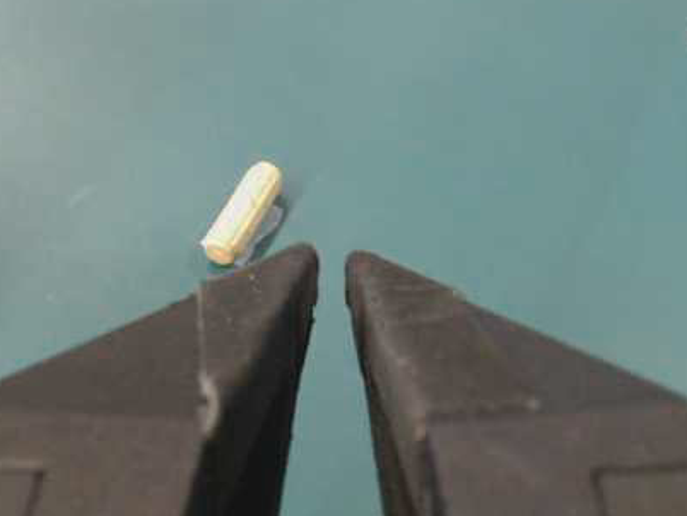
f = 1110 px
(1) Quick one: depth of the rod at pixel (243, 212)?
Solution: 9.1 inches
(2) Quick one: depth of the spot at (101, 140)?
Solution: 9.5 inches
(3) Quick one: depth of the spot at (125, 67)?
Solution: 10.0 inches
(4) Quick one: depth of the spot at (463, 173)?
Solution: 10.0 inches
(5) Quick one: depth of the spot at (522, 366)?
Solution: 3.9 inches
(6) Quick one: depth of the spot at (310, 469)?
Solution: 8.2 inches
